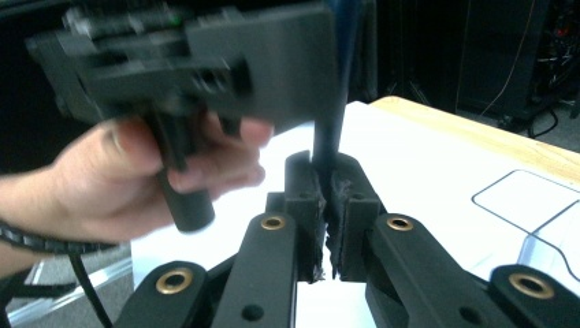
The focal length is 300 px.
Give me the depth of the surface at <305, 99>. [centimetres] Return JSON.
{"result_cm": 6.3}
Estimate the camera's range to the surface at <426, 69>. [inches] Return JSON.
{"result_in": 60.9}
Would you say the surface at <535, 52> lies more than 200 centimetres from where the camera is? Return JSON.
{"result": false}
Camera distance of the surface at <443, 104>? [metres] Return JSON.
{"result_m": 1.526}
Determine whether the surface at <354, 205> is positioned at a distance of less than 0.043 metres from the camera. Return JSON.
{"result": false}
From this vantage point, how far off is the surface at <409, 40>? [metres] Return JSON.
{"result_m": 1.513}
